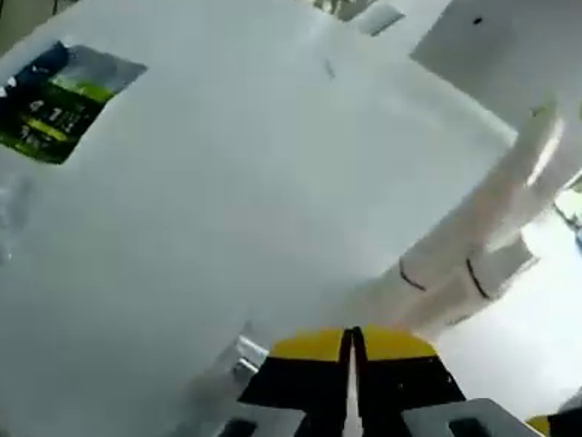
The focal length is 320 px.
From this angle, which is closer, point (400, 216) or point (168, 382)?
point (168, 382)

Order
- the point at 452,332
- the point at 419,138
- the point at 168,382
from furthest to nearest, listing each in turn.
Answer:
1. the point at 419,138
2. the point at 452,332
3. the point at 168,382

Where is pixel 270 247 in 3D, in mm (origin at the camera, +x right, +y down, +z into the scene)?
(-15, 20, 219)

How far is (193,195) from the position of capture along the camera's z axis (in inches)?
8.53

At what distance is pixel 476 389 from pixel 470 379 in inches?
0.46

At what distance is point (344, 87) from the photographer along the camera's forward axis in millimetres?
486

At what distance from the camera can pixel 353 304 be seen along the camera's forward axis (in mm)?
218

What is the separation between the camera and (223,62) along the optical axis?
35.7cm

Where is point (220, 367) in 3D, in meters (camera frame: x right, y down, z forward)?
(-0.040, 0.079, 0.153)

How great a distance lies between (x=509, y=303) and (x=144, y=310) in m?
0.367

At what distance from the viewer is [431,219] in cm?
34.1

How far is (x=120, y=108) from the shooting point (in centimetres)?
23.1

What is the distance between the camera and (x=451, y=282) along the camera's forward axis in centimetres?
17.3

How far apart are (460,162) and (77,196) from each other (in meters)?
0.579

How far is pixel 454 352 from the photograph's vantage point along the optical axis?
0.730 feet

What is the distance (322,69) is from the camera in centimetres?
49.3

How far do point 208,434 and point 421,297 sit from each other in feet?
0.578

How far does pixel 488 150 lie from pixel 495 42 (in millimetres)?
2746

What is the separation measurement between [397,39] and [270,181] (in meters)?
3.025

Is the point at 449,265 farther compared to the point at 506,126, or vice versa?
the point at 506,126

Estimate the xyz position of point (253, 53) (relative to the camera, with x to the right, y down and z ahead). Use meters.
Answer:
(-0.063, -0.236, 0.417)

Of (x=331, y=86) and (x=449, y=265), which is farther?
(x=331, y=86)

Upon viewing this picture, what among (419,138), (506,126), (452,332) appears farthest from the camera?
(506,126)
